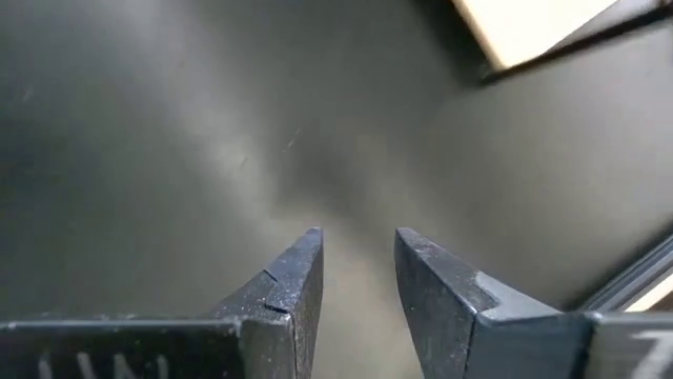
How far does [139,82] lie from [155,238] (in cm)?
14.1

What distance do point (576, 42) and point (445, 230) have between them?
226 millimetres

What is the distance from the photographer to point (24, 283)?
309mm

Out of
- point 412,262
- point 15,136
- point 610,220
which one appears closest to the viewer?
point 412,262

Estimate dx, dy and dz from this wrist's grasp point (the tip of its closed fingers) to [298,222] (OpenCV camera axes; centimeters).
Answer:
(-4.6, 1.3, 22.0)

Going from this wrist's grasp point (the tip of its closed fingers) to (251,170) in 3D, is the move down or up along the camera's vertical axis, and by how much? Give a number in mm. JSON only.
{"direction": "up", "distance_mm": 37}

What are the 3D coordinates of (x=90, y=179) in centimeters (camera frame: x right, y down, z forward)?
(-22.0, -1.0, 30.6)

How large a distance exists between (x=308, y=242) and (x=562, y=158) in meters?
0.355

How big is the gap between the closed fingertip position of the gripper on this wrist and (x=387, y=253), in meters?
0.241

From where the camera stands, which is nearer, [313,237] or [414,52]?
[313,237]

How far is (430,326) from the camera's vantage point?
0.079m

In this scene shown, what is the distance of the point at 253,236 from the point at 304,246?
0.814 feet

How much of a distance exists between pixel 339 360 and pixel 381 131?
0.776ft

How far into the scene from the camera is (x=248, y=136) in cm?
31.4

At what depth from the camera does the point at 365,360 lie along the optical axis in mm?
354

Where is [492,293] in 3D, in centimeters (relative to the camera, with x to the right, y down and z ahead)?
(3.0, 2.0, 6.6)

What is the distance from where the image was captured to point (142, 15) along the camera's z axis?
29.9cm

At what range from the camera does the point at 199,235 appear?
31.8 cm

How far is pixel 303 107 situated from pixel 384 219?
0.432ft

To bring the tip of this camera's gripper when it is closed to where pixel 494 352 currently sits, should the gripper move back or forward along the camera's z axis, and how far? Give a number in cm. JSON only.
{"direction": "back", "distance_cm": 5.5}

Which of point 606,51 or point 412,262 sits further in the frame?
point 606,51

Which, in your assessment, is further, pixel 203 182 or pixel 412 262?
pixel 203 182

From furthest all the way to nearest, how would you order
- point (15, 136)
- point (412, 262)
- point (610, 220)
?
point (610, 220), point (15, 136), point (412, 262)

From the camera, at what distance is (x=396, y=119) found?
0.328m

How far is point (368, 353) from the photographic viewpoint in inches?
13.89

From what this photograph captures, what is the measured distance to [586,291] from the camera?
0.367 m

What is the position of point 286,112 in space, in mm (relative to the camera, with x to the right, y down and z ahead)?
(-44, -72, 315)
